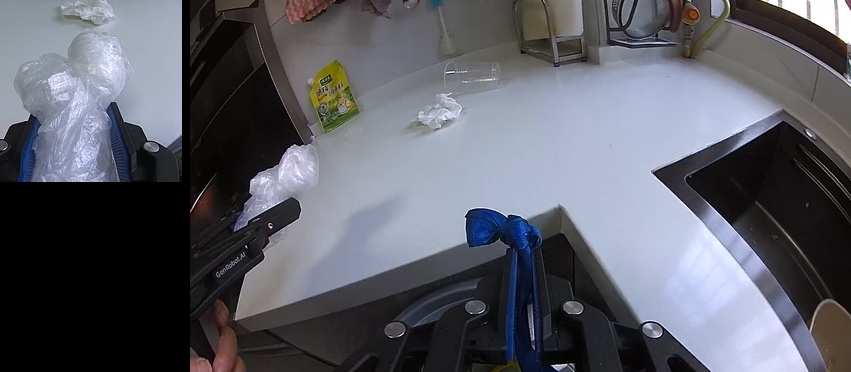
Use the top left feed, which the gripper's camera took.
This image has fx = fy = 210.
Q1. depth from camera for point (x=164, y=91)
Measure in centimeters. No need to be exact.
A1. 24cm

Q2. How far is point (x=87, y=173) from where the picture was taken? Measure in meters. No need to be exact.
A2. 0.10m

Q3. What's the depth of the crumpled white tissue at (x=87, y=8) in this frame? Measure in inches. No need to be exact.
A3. 13in

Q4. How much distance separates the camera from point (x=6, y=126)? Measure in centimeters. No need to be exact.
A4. 21cm

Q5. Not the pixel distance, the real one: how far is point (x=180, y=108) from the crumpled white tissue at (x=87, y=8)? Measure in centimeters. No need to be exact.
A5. 23cm

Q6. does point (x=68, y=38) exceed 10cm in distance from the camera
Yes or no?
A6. Yes

